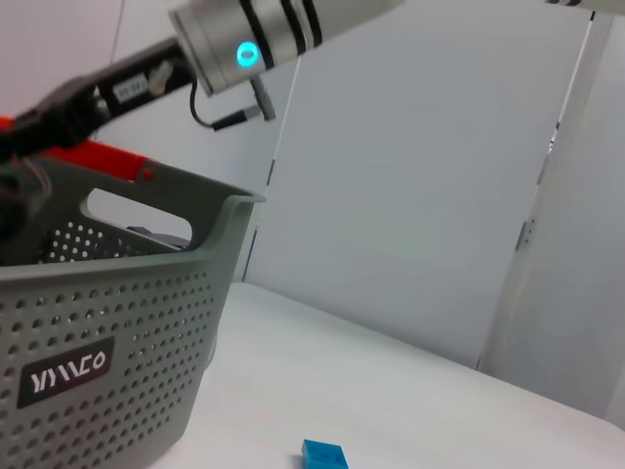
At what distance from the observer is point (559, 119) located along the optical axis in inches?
32.95

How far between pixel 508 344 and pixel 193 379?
0.61m

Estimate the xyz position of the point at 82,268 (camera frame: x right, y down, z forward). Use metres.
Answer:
(-0.100, 0.013, 0.268)

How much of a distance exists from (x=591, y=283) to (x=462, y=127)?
0.29 m

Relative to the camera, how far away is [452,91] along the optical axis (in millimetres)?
879

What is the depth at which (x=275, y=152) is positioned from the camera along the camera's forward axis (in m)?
0.98

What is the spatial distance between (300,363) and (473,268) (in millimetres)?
334

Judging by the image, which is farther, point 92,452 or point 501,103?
point 501,103

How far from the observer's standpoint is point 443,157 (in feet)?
2.91

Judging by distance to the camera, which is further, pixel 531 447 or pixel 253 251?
pixel 253 251

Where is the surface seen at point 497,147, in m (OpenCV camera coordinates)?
(0.275, -0.132, 0.861)

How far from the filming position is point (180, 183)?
0.48 m

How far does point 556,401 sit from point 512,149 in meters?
0.38

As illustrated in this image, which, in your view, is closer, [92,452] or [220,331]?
[92,452]

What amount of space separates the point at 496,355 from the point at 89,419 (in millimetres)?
713

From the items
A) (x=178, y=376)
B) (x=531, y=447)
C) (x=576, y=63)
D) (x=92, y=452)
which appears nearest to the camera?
(x=92, y=452)

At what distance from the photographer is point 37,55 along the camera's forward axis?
0.54 metres

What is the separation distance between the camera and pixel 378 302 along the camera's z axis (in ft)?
3.06

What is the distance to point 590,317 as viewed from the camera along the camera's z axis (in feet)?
2.81

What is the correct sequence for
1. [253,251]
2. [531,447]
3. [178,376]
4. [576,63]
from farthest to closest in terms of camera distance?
[253,251]
[576,63]
[531,447]
[178,376]

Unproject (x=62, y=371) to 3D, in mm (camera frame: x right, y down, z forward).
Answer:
(-116, 63, 285)

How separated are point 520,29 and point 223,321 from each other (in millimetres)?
576

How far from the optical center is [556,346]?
87.2 cm
